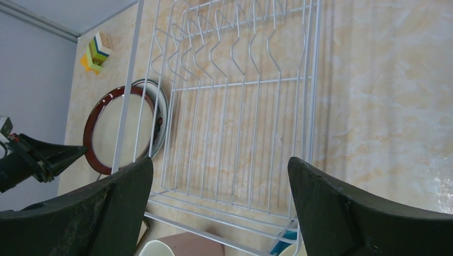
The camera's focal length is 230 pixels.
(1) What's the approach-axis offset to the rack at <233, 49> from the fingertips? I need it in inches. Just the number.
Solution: 12.1
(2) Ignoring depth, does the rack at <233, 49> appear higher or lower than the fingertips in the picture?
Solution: higher
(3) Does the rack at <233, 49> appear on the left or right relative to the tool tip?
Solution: right
